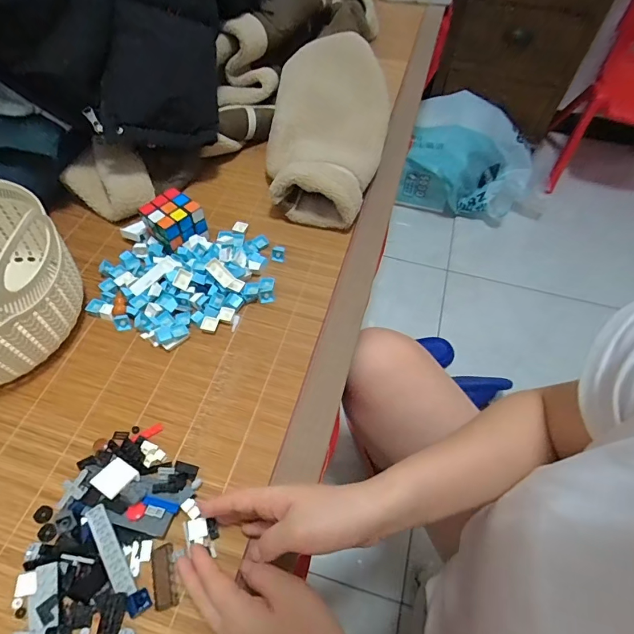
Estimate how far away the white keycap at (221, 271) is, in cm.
51.3
